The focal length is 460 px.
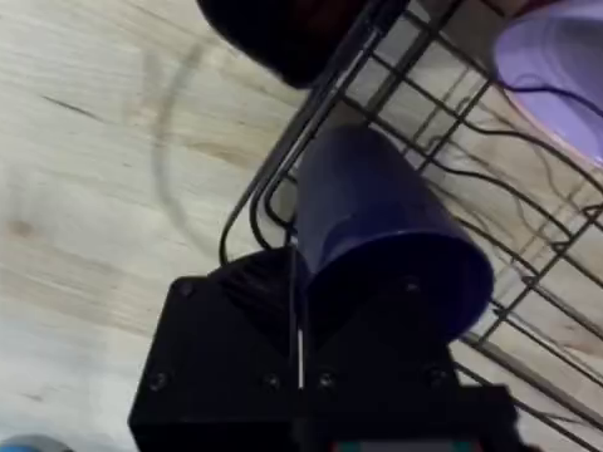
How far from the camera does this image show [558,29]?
212 mm

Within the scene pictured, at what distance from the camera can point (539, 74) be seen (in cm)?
25.0

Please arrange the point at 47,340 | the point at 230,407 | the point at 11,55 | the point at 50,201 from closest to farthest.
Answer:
the point at 230,407 < the point at 11,55 < the point at 50,201 < the point at 47,340

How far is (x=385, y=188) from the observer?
0.183 meters

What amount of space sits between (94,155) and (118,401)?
7.03 inches

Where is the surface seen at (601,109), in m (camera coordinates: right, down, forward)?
(0.163, -0.063, 0.252)

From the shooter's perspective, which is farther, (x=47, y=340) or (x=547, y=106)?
(x=47, y=340)

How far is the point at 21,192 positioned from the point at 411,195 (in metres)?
0.237

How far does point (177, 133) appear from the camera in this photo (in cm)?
27.5

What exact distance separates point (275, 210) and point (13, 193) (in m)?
0.162

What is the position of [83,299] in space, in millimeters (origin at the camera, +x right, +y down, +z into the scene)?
(-145, 49, 304)

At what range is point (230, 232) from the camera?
0.296 metres

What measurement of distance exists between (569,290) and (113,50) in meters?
0.338

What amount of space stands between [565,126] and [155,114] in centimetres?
24.2

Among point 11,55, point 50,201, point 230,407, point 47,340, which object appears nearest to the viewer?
point 230,407

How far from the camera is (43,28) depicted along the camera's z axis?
9.93 inches

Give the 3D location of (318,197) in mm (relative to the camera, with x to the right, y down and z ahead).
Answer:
(7, -12, 192)

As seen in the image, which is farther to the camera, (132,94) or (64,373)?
(64,373)

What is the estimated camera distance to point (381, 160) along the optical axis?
0.202 meters

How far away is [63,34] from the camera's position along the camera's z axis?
0.833 feet

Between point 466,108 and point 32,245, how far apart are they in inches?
11.19

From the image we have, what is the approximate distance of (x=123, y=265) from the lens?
0.977ft

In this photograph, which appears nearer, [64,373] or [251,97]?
[251,97]
